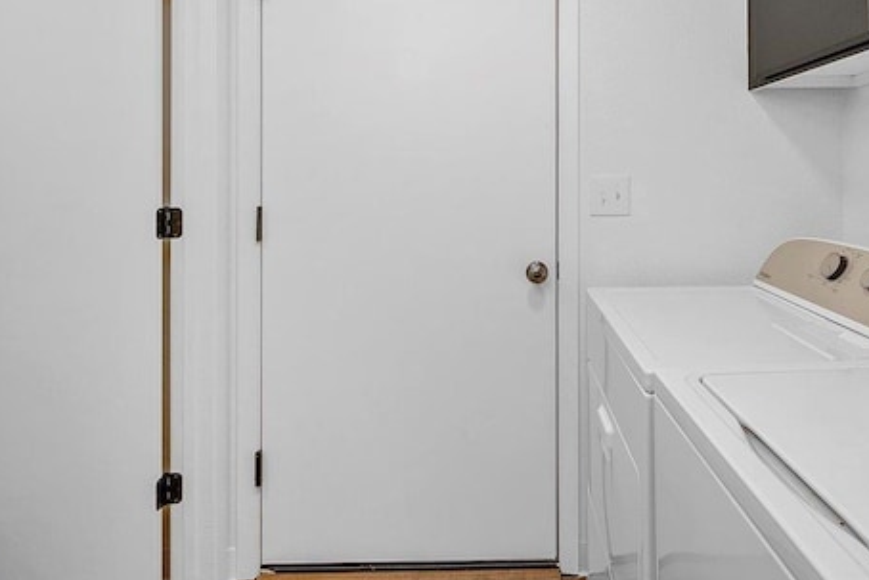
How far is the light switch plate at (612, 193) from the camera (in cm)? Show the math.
Edges: (588, 196), (630, 196)
True span ≈ 13.0 cm
Apparent span = 630 - 588 = 42 px
Focal length ≈ 680 px
Depth = focal length · true span / apparent span = 680 · 13.0 / 42 = 210.5 cm
